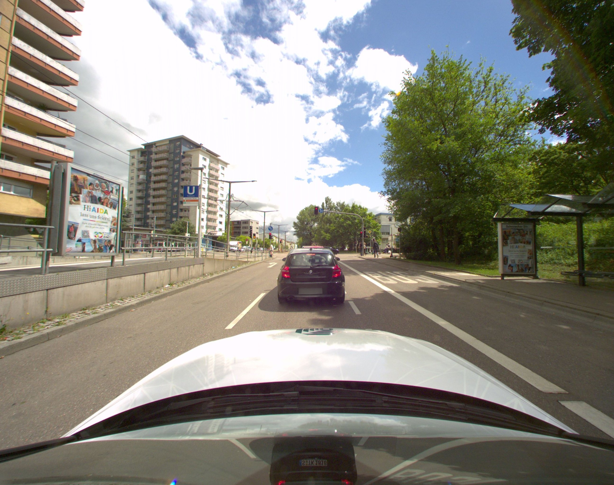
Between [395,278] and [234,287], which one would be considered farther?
[395,278]

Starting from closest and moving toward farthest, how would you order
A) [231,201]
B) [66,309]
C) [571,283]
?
[66,309], [571,283], [231,201]

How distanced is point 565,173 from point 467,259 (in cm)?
1405

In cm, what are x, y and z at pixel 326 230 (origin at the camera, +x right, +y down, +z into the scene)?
(474, -342, 7173)

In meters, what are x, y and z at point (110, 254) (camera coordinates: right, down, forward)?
(-4.90, 0.31, 5.61)

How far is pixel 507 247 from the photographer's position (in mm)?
9034

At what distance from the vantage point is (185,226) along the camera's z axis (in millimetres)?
61960

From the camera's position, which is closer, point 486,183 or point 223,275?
point 223,275

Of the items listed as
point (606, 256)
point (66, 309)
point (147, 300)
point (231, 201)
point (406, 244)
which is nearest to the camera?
point (66, 309)

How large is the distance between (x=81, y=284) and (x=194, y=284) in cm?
359

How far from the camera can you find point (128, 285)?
610 cm

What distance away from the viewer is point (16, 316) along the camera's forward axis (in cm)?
375

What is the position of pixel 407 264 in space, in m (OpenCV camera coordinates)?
(6.68, 1.57, 15.91)

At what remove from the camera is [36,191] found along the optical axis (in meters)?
22.2

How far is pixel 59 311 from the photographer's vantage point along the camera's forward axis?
4395 mm

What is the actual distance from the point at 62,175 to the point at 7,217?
1112 inches

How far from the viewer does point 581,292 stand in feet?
20.4

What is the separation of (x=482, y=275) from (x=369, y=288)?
5843 millimetres

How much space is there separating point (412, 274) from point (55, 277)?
12.0 m

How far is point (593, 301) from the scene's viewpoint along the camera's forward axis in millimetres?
5269

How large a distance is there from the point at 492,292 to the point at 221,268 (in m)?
11.7

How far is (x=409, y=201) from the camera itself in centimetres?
1442

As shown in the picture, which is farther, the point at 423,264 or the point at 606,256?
the point at 423,264
